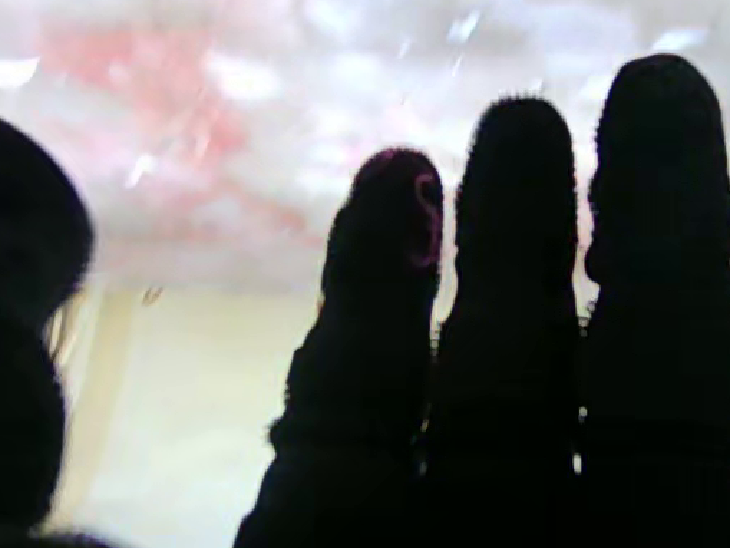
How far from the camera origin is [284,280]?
0.599 meters

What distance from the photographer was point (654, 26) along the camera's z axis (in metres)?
0.242

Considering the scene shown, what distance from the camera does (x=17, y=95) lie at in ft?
1.221

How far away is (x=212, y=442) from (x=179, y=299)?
145 millimetres

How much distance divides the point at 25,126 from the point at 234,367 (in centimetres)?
36.8

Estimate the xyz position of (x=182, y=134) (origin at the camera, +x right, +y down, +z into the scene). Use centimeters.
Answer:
(-8.4, -6.6, 38.2)

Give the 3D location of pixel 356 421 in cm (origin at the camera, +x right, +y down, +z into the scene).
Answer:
(-0.1, 2.0, 10.9)

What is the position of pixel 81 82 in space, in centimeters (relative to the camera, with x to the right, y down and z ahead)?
(-11.8, -8.1, 34.8)

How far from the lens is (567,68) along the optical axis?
0.888 ft

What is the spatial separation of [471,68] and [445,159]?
7.8 centimetres

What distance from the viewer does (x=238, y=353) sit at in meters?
0.737

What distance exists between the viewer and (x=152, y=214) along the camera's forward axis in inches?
19.90

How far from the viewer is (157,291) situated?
0.710 m

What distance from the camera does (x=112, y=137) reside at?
39.7 cm

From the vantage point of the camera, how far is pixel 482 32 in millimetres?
260
